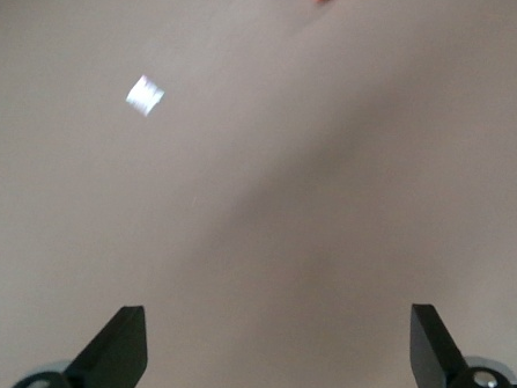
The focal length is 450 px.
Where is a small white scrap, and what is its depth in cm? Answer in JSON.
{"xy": [146, 94], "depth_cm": 49.4}
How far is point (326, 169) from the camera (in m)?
0.534
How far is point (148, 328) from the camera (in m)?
0.540
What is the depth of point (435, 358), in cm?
11.9
